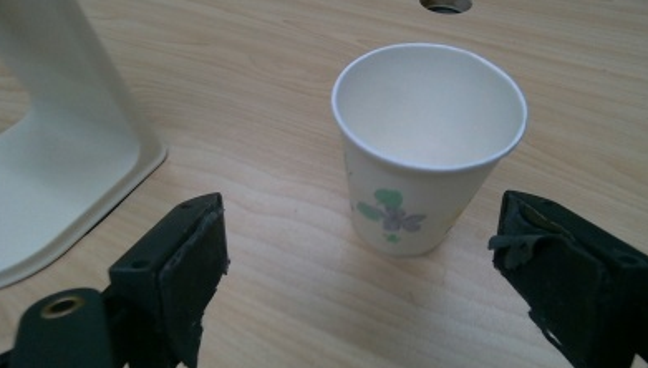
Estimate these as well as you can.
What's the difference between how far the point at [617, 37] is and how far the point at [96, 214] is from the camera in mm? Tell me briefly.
Just about 96mm.
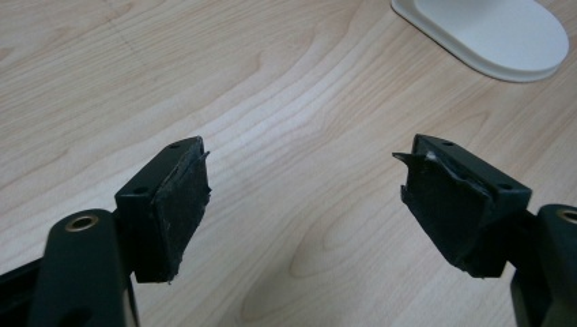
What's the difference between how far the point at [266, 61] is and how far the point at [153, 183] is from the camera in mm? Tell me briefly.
Just about 132mm.
